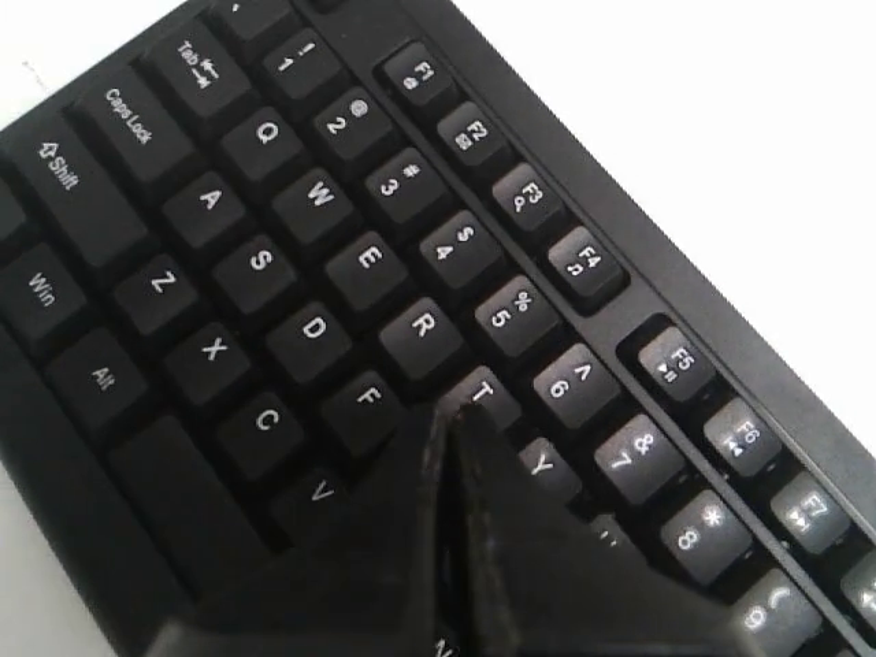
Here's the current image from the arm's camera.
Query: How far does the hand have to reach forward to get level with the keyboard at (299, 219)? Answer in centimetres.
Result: The keyboard is 4.6 cm ahead.
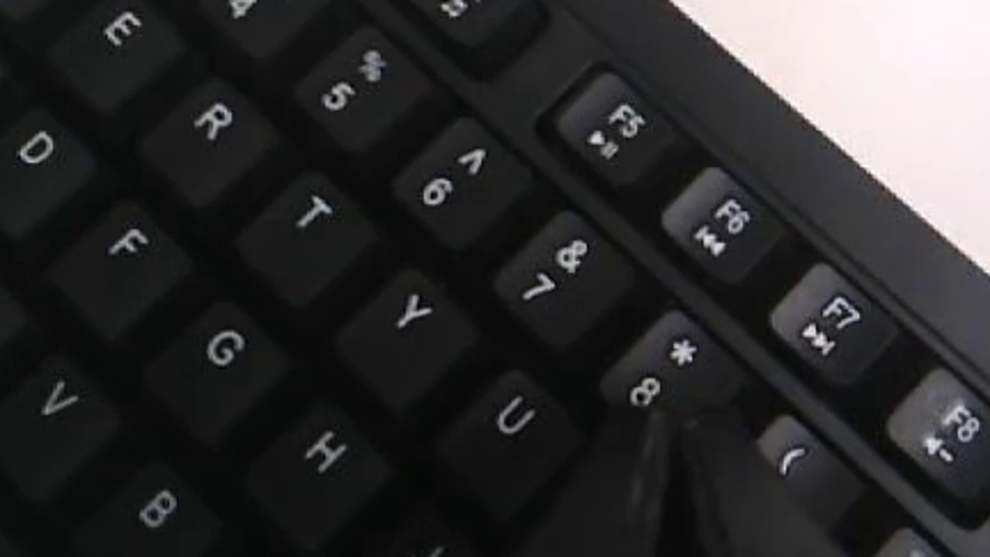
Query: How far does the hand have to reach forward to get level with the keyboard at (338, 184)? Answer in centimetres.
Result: The keyboard is 4.3 cm ahead.
